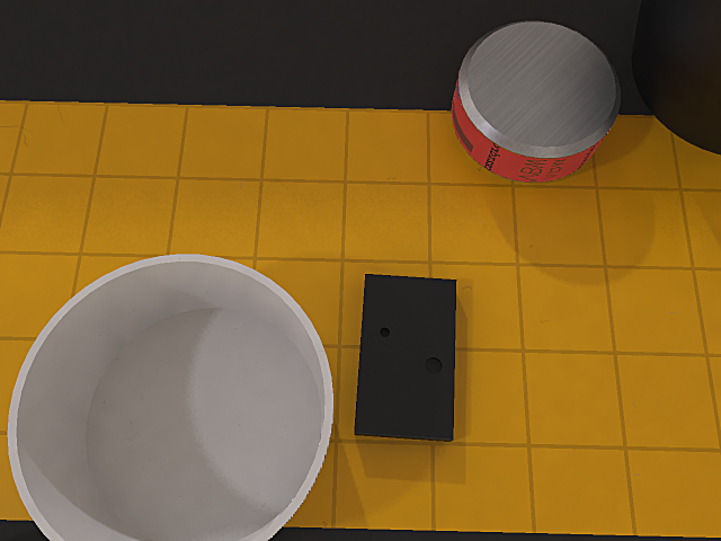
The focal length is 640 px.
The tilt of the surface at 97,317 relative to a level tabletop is 86°.
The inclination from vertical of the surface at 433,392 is 90°.
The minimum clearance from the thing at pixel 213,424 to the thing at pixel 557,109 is 13 cm.
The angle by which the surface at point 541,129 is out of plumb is 90°.
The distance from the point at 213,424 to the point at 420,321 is 11 cm.
